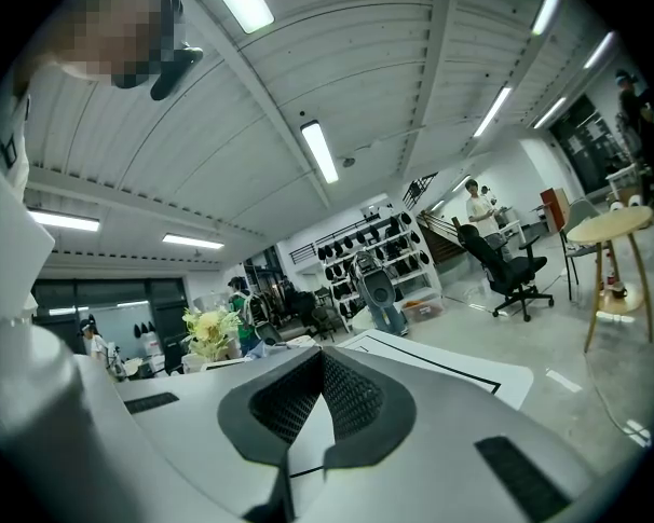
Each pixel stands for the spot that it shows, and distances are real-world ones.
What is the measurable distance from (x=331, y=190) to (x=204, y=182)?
2.329m

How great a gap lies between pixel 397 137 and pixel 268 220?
295.7cm

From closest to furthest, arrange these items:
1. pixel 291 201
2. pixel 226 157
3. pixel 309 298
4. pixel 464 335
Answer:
1. pixel 464 335
2. pixel 226 157
3. pixel 291 201
4. pixel 309 298

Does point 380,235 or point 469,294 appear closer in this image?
point 469,294

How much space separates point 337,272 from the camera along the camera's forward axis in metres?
3.122

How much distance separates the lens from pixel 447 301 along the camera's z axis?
229.3 centimetres

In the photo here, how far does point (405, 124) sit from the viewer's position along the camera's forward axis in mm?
1983

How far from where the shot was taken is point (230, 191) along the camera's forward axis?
2.120 meters

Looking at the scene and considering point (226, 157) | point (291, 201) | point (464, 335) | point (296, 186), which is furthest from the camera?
point (291, 201)

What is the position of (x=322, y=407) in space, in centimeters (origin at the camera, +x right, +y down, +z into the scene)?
(-1.0, 32.6, 29.0)

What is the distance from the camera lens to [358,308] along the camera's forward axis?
9.781ft

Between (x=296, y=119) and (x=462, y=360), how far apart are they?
2285 mm

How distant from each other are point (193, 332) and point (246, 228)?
3308mm

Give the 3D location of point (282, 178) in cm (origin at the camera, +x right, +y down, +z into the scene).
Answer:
(-69.7, -130.9, 236.1)

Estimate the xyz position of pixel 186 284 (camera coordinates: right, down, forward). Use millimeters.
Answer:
(-3474, 537, 3250)

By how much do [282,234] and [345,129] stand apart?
2729 millimetres

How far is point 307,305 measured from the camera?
3.495 meters

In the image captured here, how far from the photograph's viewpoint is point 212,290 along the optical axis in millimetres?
3838

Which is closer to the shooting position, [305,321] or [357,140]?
[357,140]

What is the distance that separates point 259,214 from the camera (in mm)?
3015

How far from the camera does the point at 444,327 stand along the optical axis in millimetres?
1665

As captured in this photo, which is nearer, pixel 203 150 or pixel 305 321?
pixel 203 150

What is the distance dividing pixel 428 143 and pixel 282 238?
12.654ft
